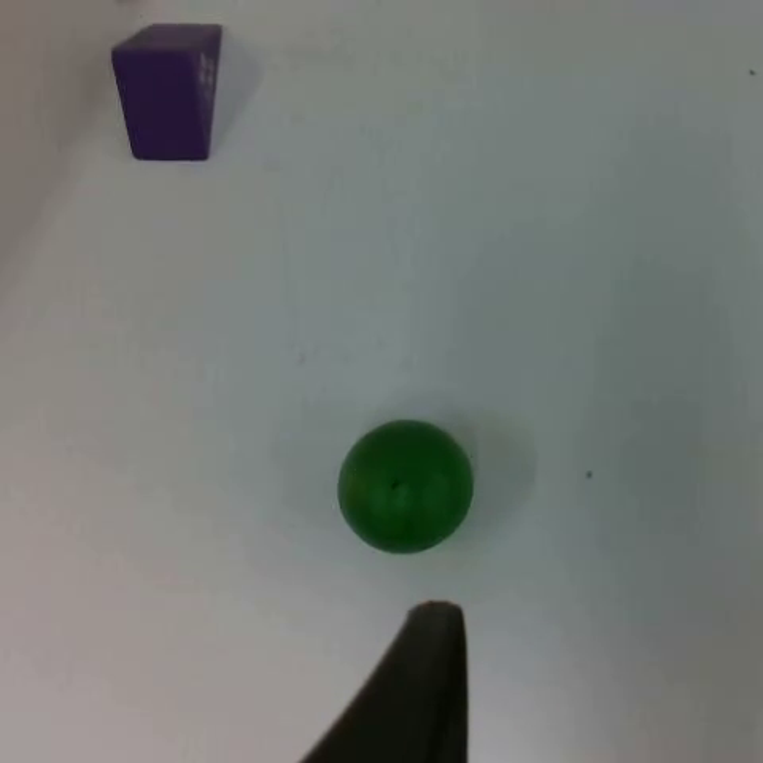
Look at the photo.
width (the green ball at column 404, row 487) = 0.044 m
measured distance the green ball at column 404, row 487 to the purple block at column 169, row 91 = 0.176 m
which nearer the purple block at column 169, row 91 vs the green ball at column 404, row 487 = The green ball
